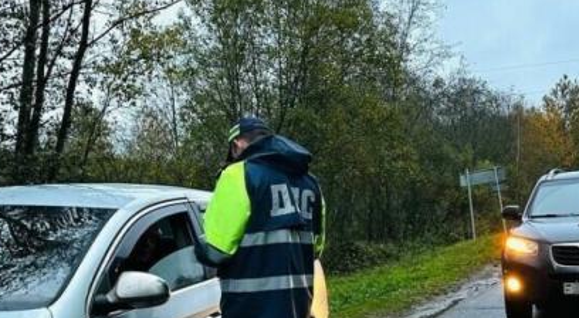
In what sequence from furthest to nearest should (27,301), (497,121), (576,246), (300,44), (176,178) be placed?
(497,121) → (300,44) → (176,178) → (576,246) → (27,301)

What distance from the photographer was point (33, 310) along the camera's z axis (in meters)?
3.46

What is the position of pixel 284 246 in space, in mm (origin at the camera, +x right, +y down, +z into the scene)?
(-21, 383, 3721)

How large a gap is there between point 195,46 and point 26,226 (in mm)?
23694

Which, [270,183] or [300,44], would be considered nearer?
[270,183]

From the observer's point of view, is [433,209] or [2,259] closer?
[2,259]

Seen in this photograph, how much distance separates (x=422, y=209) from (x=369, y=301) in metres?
34.1

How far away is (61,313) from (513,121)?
58372 millimetres

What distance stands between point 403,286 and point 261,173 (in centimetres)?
1101

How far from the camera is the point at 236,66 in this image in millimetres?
27907

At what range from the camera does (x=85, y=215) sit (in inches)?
166

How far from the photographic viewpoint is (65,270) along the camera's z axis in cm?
377

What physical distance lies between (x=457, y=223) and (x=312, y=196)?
40487mm

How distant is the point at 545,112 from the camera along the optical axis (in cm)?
6912

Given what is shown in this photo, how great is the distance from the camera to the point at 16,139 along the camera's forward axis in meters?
10.7

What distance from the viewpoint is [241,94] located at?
28.2 meters

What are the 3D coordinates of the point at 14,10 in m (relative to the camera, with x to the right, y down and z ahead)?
(-3.32, -1.79, 10.42)

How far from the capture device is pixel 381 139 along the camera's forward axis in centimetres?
3021

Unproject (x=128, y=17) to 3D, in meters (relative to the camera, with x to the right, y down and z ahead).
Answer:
(-2.36, -2.06, 12.62)

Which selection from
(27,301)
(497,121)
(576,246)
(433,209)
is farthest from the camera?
(497,121)

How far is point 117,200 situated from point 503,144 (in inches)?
2131

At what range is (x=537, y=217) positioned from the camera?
948 cm
